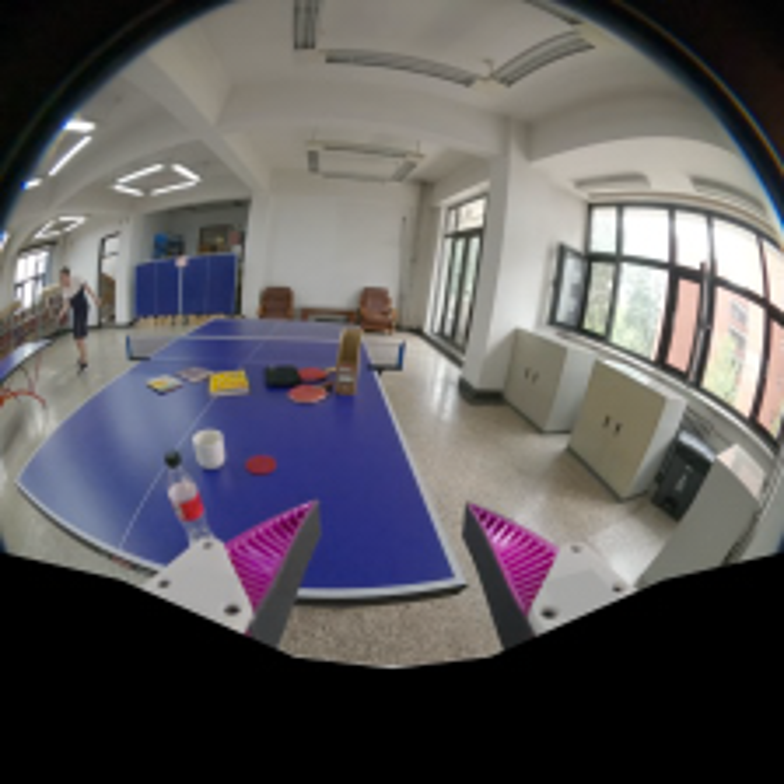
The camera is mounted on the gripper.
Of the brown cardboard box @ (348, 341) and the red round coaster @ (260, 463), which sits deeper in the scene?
It would be the brown cardboard box.
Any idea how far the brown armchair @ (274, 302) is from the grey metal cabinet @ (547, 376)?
My estimate is 5480 millimeters.
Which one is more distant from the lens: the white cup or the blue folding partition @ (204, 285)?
The blue folding partition sits farther back.
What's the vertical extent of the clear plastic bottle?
I'd say 239 millimeters.
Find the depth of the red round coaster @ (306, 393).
I'd estimate 1286 millimeters.
